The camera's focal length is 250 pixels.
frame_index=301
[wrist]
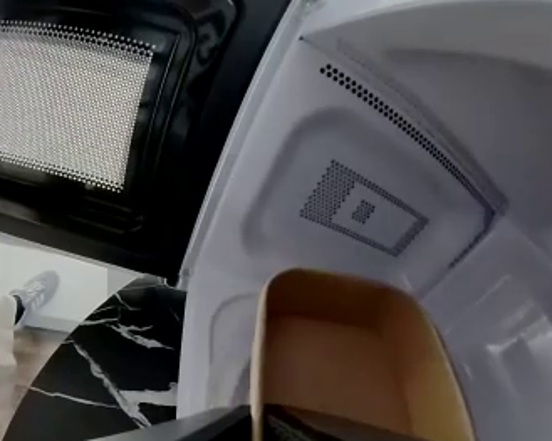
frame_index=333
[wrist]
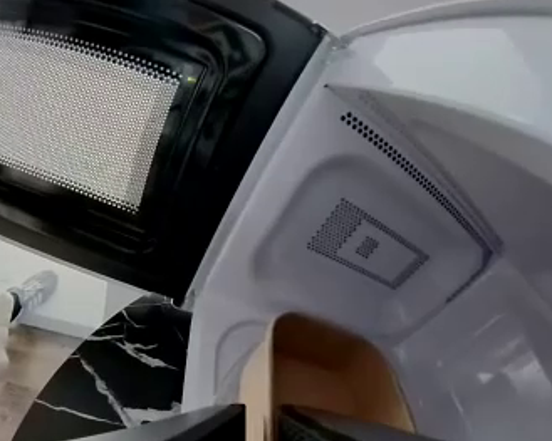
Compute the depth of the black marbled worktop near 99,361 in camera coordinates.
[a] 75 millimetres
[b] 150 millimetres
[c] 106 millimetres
[b] 150 millimetres
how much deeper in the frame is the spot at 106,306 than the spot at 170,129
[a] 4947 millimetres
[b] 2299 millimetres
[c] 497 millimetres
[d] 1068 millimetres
[c] 497 millimetres
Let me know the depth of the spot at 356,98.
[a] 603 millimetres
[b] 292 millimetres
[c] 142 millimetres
[c] 142 millimetres
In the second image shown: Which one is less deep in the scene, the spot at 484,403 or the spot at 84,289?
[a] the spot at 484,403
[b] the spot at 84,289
[a] the spot at 484,403
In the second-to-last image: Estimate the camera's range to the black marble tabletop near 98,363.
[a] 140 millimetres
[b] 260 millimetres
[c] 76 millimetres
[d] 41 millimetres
[a] 140 millimetres
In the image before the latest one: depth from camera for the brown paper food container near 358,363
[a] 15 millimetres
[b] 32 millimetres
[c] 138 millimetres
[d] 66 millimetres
[c] 138 millimetres
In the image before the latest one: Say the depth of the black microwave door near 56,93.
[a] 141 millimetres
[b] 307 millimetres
[a] 141 millimetres
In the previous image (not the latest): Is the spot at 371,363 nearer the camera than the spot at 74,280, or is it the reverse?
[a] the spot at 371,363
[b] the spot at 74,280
[a] the spot at 371,363
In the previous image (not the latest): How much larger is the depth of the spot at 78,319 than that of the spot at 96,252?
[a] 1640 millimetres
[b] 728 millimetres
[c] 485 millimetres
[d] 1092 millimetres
[c] 485 millimetres
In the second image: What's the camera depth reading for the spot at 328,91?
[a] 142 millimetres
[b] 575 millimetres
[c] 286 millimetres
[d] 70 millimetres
[a] 142 millimetres
